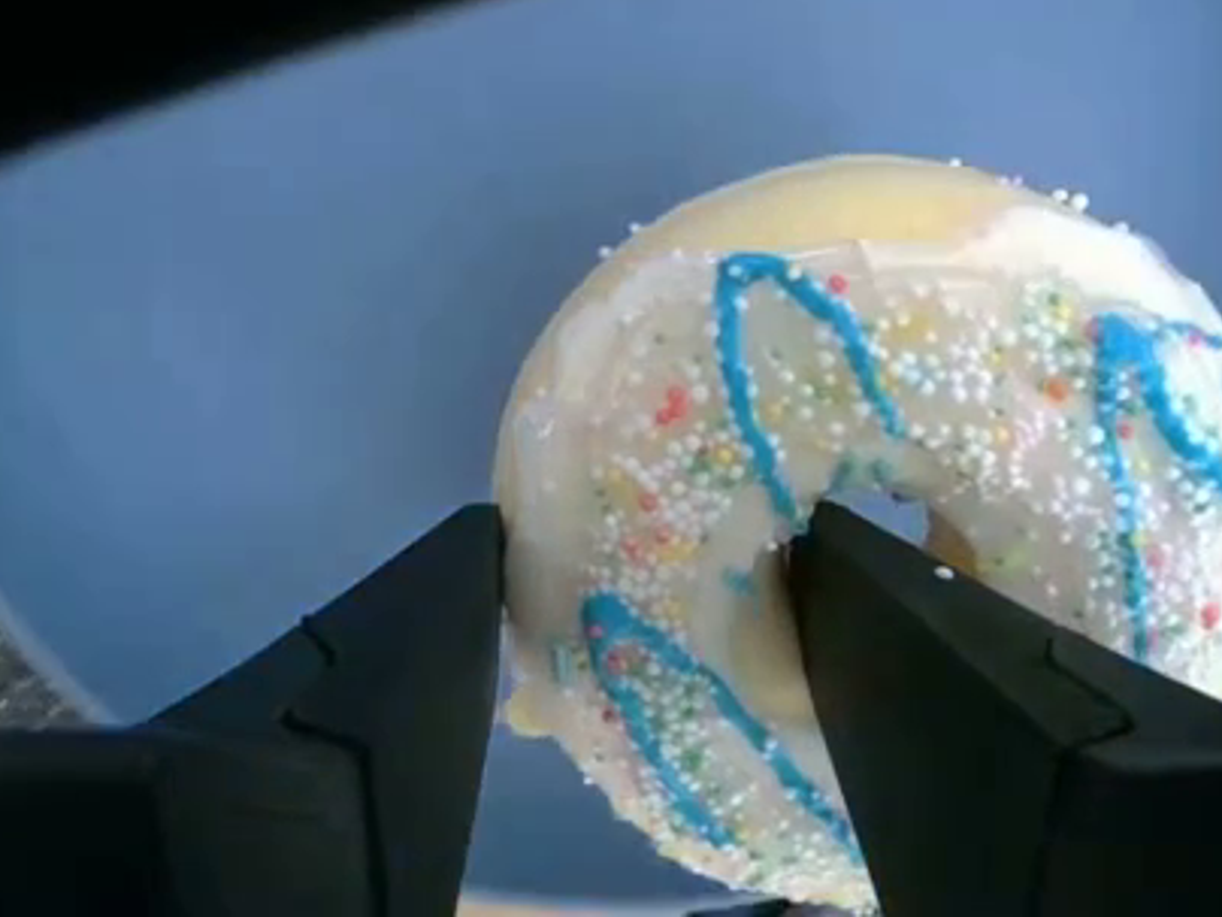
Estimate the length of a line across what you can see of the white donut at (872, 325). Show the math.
Real size ~ 8.2 cm
Edges: (508, 708), (1212, 306)
Apparent size = sqrt((1212 - 508)**2 + (708 - 306)**2) = 811 px
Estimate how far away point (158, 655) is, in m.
0.134
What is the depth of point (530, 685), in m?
0.104
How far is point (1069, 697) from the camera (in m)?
0.064
